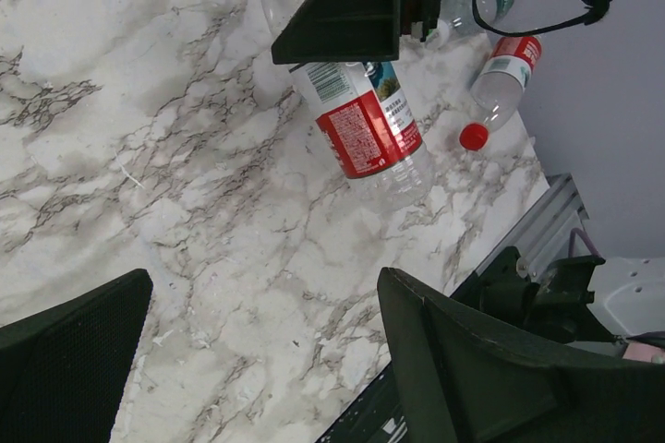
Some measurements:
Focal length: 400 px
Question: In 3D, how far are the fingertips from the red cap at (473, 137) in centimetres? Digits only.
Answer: 45.0

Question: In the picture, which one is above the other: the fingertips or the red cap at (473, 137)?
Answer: the red cap at (473, 137)

